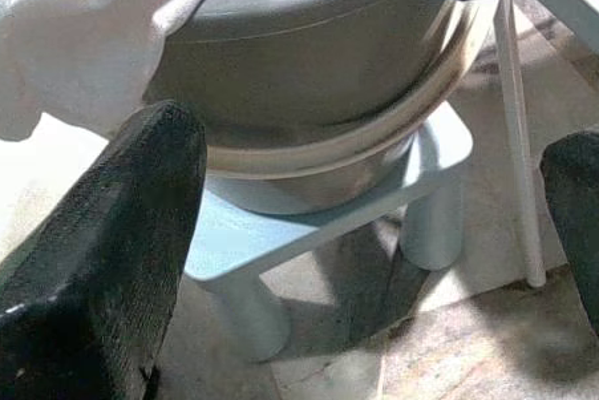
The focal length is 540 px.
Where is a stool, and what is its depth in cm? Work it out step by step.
Position in the image: (237, 243)
Opposite edges: (206, 290), (467, 156)
Apparent size = √((467 − 206)² + (290 − 156)²) = 293 px
Physical size ≈ 26.8 cm
Depth = focal length × physical size ÷ apparent size = 540 × 26.8 ÷ 293 = 49.4 cm
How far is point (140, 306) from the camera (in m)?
0.070
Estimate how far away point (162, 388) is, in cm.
69.2
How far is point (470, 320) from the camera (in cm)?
70.8
